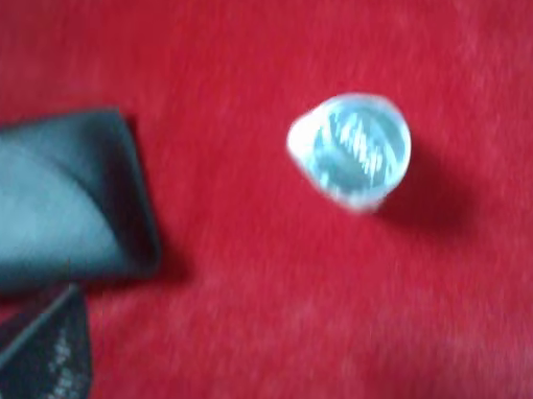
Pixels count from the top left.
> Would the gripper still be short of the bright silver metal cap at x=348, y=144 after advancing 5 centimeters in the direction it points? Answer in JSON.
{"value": true}
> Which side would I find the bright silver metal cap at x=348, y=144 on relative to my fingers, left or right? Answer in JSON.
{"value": "right"}
